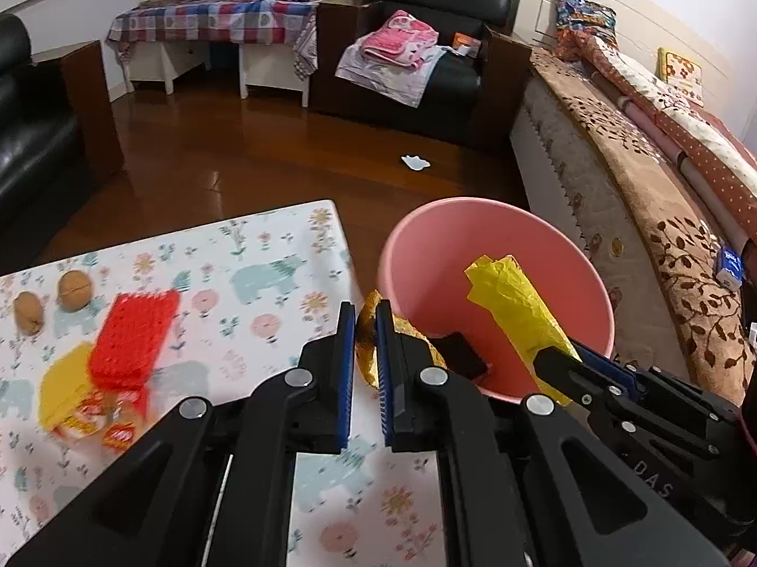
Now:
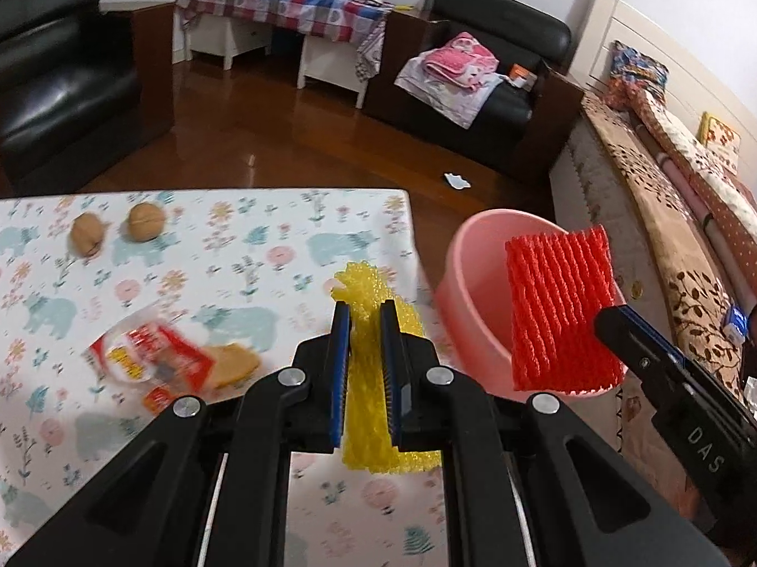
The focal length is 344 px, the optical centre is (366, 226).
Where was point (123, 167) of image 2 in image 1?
[82, 215]
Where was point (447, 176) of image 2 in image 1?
[405, 159]
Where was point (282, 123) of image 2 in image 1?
[230, 138]
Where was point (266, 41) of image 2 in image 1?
[205, 57]
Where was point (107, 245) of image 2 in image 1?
[48, 319]
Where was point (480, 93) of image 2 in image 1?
[424, 69]
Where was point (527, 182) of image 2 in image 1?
[490, 149]
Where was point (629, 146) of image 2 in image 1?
[586, 95]
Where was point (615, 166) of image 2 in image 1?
[574, 119]
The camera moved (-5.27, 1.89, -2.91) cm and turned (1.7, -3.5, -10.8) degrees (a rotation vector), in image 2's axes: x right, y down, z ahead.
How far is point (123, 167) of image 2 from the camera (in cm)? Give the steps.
Match in image 1: (82, 215)
Lens distortion: too large to triangulate
Estimated depth ≈ 99.4 cm
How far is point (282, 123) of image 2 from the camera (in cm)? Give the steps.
Match in image 1: (230, 138)
Lens distortion: too large to triangulate
Estimated depth ≈ 143.1 cm
